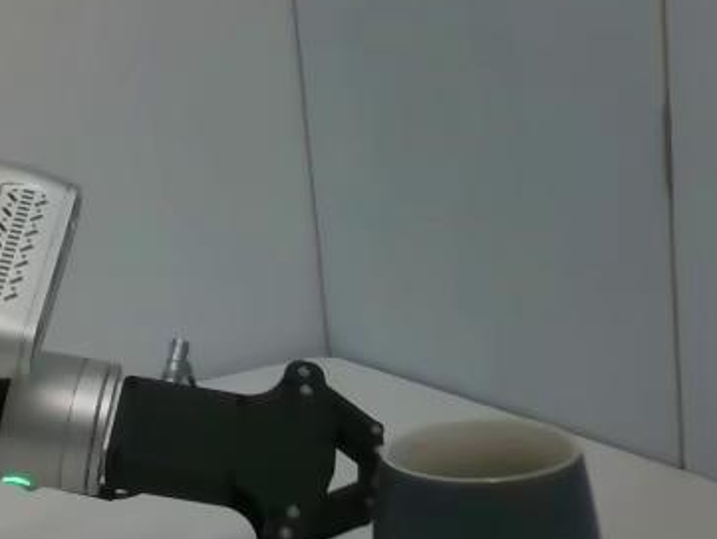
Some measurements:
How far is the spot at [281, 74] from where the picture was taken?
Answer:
The spot at [281, 74] has a depth from the camera of 98 centimetres.
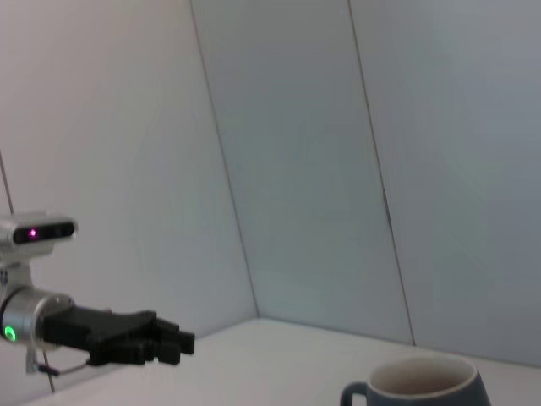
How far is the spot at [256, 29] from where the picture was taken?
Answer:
The spot at [256, 29] has a depth from the camera of 85 centimetres.
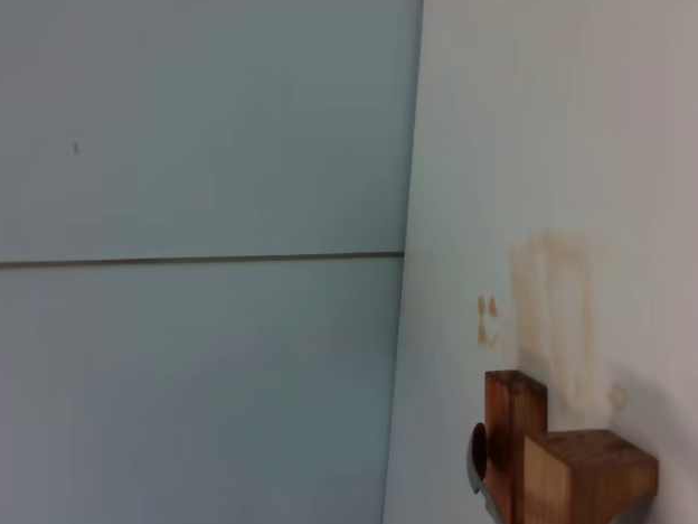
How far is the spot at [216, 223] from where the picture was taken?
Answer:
The spot at [216, 223] has a depth from the camera of 47 centimetres.
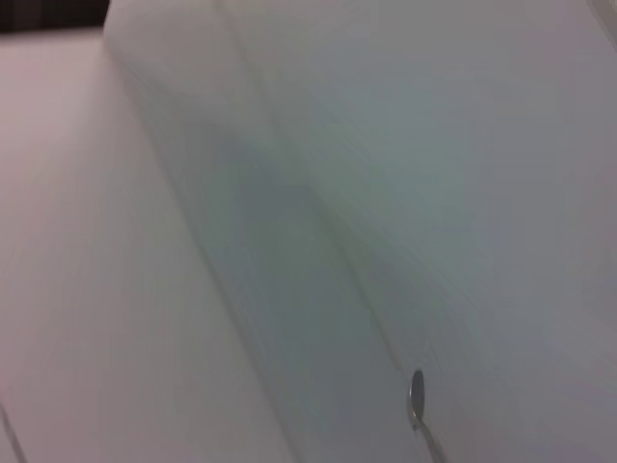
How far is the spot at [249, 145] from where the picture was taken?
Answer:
The spot at [249, 145] has a depth from the camera of 84 centimetres.
